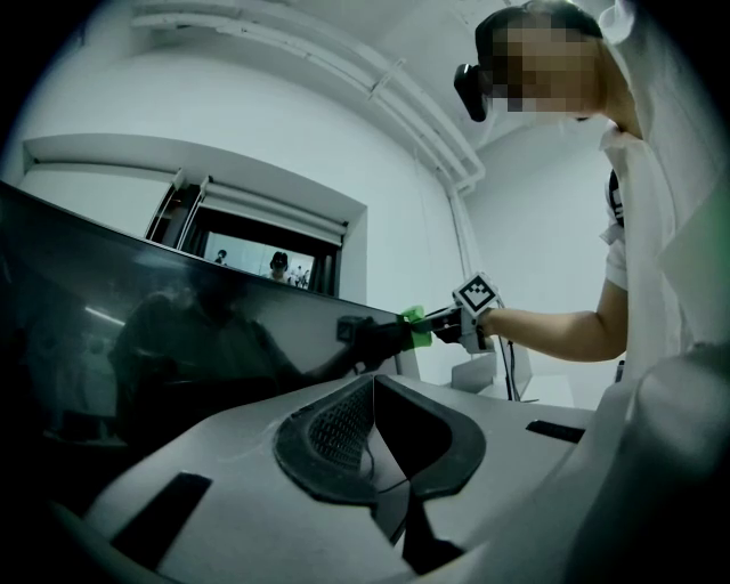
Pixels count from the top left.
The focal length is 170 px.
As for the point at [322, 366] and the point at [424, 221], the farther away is the point at [424, 221].
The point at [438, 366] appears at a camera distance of 90.4 centimeters.
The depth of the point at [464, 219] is 156.5 centimeters.
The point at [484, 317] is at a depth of 30.0 centimeters.
